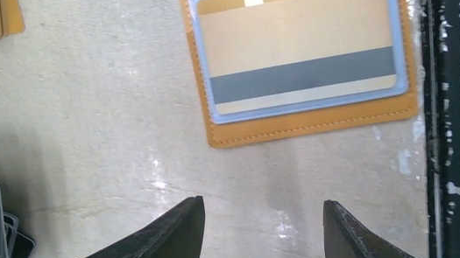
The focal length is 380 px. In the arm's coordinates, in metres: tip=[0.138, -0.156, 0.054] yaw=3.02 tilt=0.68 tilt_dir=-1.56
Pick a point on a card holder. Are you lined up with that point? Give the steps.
Card holder: pixel (299, 33)
Going straight down, the gripper lands at: (276, 178)
Offset right in the picture: about 0.010 m
Offset up in the picture: about 0.071 m
Picture right, in the arm's axes = (cos(yaw), sin(yaw)) = (cos(3.02), sin(3.02)) = (-0.993, 0.121)
Picture up, in the arm's axes = (-sin(yaw), cos(yaw)) = (-0.121, -0.993)
Move = offset right * picture right + offset up * picture up = 0.010 * (-0.993, 0.121) + 0.071 * (-0.121, -0.993) = (-0.019, -0.069) m
Target = tip + move = (0.138, -0.156) + (-0.019, -0.069) = (0.119, -0.225) m
Length of the move = sqrt((-0.019)^2 + (-0.069)^2) = 0.072 m
Lined up (within 0.02 m)? 0.072 >= 0.02, so no
